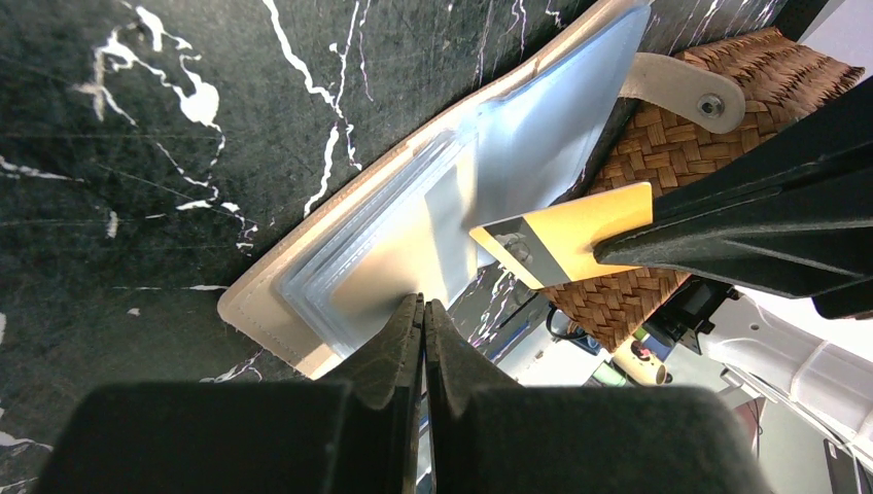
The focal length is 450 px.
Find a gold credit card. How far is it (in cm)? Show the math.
Position in the image: (544, 241)
Opposite edges: (501, 261), (651, 221)
Apparent span = √((651 − 501)² + (261 − 221)²) = 155 px
True span ≈ 5.4 cm
Distance from the camera = focal length × true span / apparent span = 450 × 5.4 / 155 = 15.7 cm
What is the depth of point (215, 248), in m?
0.088
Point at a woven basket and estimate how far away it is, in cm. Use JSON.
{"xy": [668, 153], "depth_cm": 23.9}
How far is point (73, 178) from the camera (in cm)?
6.0
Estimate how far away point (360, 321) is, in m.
0.131
